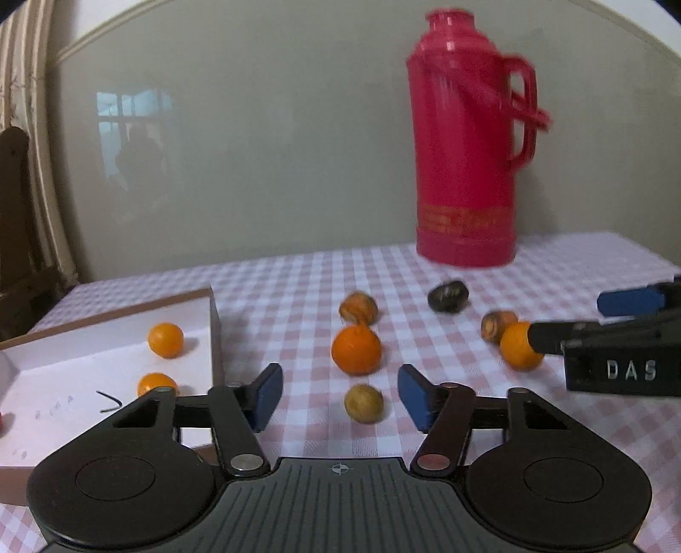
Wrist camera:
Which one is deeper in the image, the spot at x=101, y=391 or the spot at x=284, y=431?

the spot at x=101, y=391

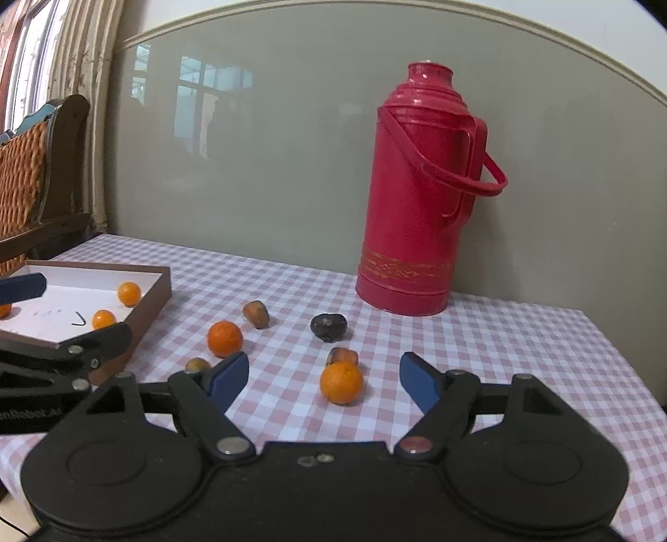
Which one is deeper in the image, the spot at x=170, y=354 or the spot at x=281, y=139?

the spot at x=281, y=139

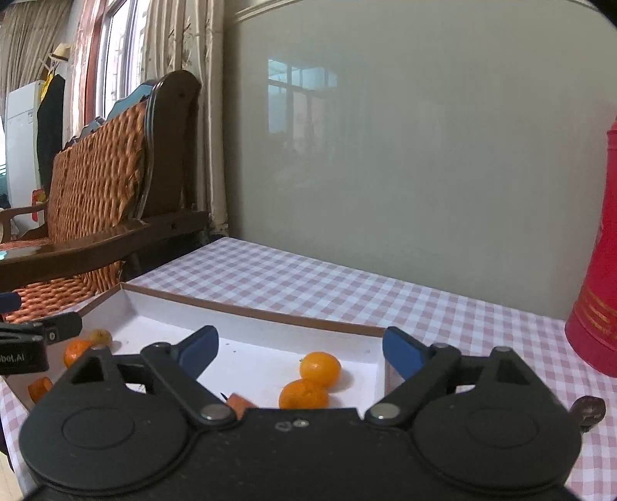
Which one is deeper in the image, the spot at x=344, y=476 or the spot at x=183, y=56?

the spot at x=183, y=56

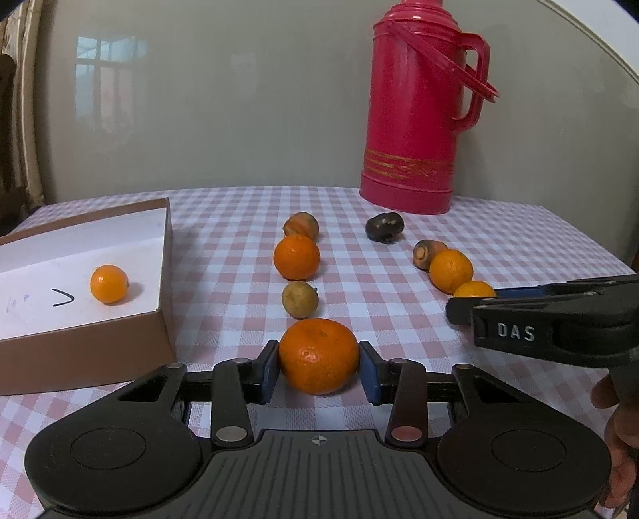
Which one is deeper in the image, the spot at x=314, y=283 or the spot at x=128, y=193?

the spot at x=128, y=193

